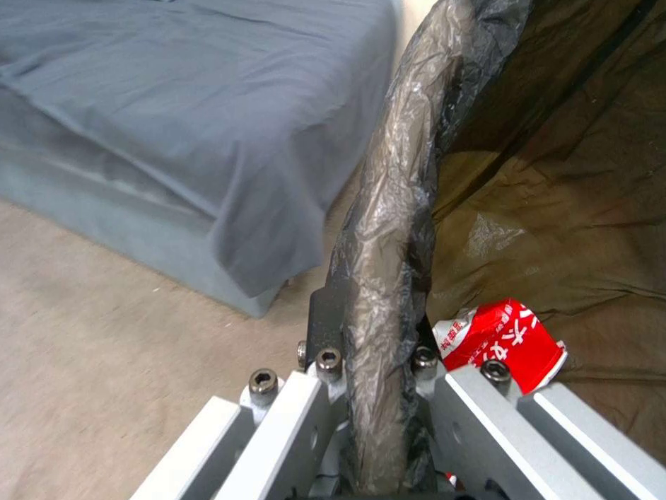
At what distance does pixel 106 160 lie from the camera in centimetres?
52.3

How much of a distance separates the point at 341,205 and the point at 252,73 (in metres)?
0.348

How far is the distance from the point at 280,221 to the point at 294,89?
15.9 cm

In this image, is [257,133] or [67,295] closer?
[257,133]

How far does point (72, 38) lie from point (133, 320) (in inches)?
16.51

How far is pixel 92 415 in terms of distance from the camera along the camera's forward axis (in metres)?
0.519

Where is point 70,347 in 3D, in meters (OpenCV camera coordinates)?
(-0.453, 0.126, 0.588)

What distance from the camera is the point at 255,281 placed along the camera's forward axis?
49.9cm

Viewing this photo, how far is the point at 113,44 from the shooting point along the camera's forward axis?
64.0 cm

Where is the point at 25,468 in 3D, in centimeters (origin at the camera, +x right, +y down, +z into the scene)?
(-42.2, 22.5, 46.8)

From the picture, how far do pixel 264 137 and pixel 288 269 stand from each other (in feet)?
0.481

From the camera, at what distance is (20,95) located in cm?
52.0

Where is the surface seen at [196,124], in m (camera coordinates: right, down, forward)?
(-0.180, -0.123, 0.454)

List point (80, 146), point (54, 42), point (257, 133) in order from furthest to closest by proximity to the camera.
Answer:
point (54, 42) → point (80, 146) → point (257, 133)

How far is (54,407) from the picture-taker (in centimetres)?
52.4

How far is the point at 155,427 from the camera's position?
50.8 centimetres

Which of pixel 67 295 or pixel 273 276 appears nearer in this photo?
pixel 273 276

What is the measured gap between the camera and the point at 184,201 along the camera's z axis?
1.639 ft

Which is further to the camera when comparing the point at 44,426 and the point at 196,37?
the point at 196,37

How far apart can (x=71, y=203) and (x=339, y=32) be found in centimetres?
59.2

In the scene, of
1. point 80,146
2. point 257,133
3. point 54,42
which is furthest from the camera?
point 54,42

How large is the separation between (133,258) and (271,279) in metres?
0.373

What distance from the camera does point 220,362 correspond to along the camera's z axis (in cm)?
57.6
